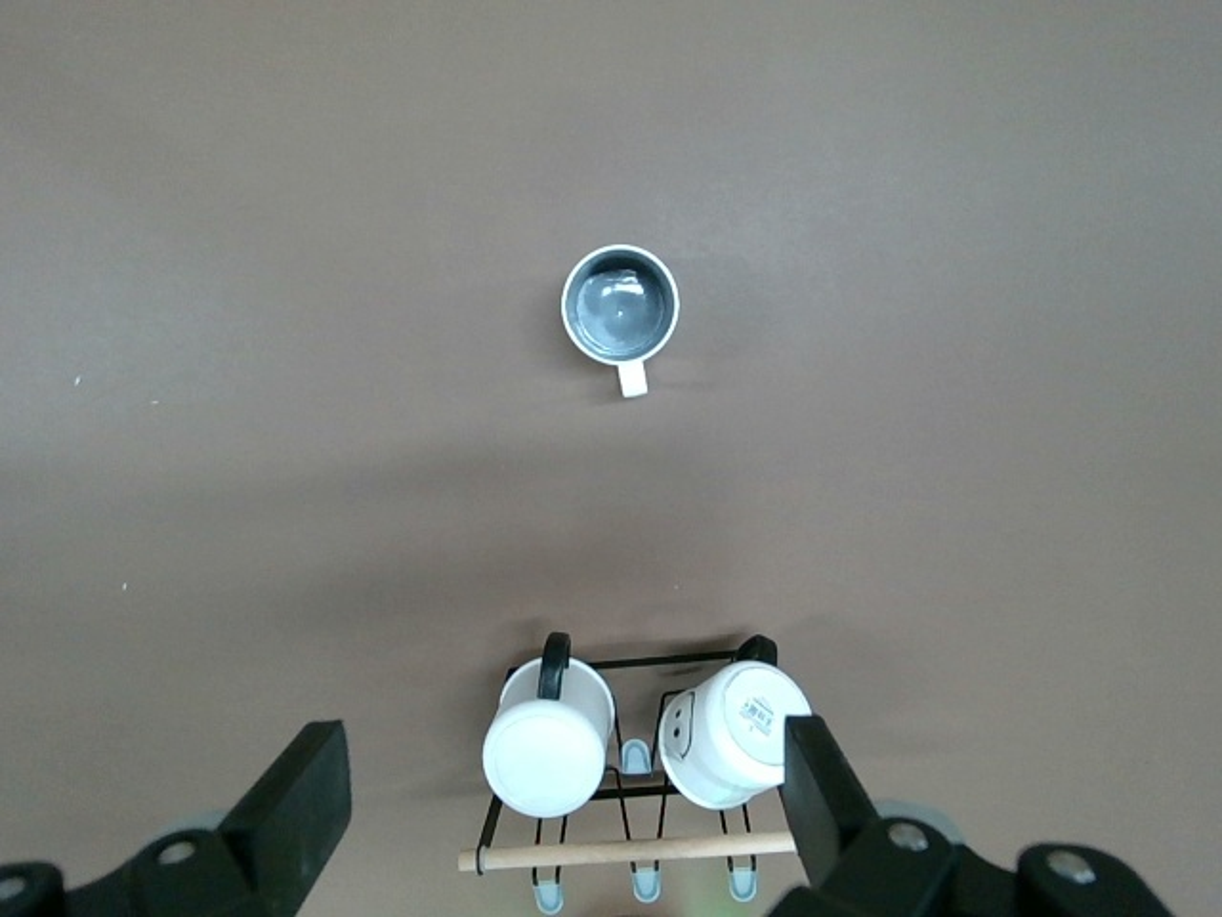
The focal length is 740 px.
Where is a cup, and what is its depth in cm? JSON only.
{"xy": [545, 744], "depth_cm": 51.3}
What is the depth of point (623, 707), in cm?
68.0
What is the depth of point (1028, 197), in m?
0.59
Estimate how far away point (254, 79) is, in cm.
58.9
